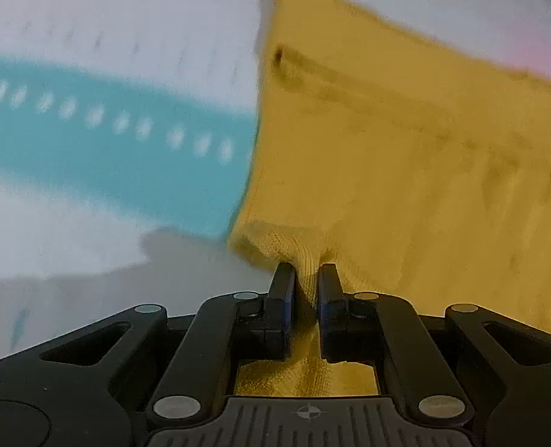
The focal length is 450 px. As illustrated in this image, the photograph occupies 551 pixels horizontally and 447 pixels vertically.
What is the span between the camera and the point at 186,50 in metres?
0.294

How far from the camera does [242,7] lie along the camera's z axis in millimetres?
344

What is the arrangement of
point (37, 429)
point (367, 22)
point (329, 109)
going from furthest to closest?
point (367, 22) > point (329, 109) > point (37, 429)

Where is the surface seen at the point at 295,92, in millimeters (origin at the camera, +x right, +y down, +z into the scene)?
(13, -88, 298)

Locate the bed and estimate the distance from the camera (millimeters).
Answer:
(43,12), 275 millimeters

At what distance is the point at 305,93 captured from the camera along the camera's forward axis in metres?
0.300

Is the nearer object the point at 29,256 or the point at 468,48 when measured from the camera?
the point at 29,256

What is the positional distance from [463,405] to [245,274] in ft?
0.529

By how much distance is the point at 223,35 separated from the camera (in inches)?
12.37

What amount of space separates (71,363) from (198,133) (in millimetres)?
193

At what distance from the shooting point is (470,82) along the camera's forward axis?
0.378 metres

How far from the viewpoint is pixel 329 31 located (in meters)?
0.353

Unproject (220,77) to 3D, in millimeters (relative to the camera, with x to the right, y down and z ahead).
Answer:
(-38, -96, 288)

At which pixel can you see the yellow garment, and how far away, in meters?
[434,156], 0.305 meters

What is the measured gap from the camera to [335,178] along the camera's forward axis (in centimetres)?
26.8

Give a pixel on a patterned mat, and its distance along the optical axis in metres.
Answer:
(43, 108), 0.233 metres

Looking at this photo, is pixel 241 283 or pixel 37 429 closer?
pixel 37 429

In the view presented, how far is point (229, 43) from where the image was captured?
0.311m

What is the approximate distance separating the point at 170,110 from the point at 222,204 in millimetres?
71

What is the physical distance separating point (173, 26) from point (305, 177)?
0.509 ft
